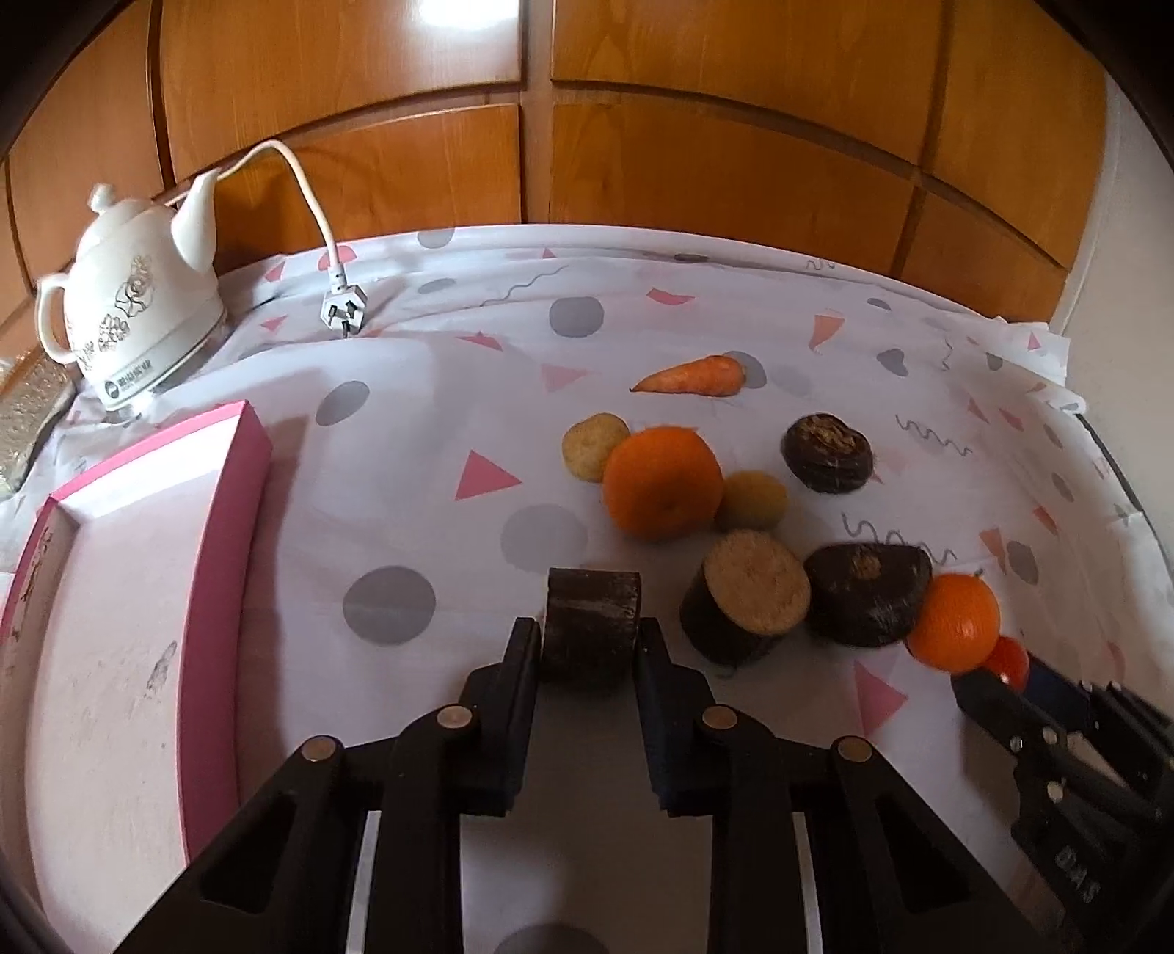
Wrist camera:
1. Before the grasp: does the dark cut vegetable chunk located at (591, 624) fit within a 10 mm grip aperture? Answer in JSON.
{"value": false}
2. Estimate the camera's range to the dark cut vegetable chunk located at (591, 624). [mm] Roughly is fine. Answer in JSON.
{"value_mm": 106}
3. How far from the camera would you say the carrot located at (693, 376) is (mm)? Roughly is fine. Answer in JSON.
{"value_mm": 214}
